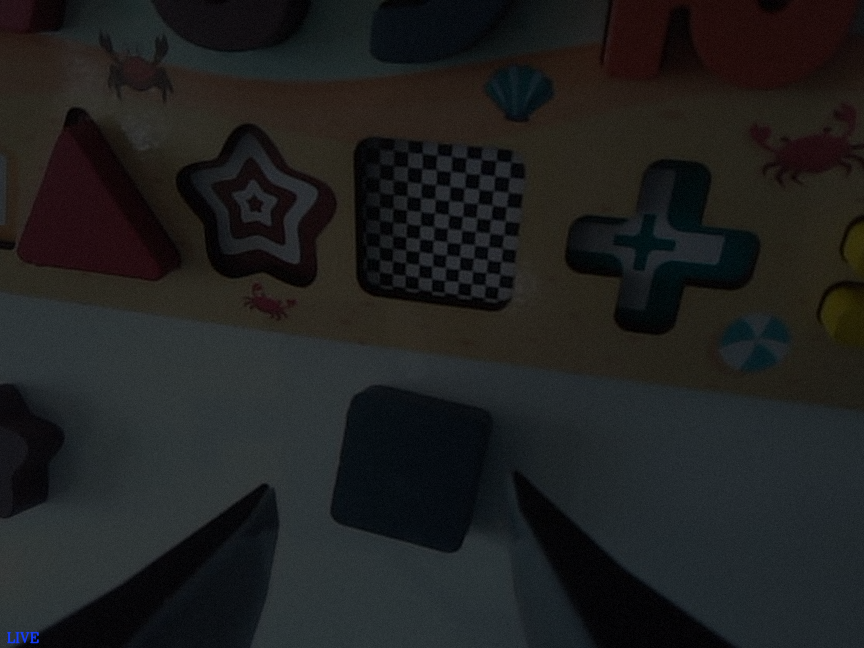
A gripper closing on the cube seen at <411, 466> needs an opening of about 3.2 cm.
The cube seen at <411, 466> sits 15.8 cm from the camera.
